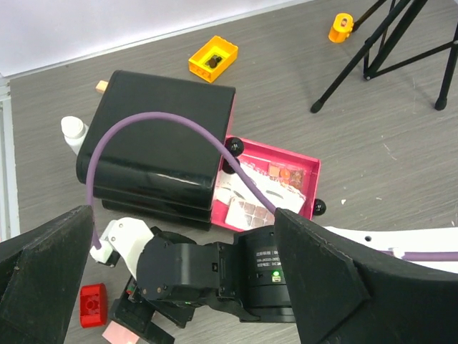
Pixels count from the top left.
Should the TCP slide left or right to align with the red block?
left
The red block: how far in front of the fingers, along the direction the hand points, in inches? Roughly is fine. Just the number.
3
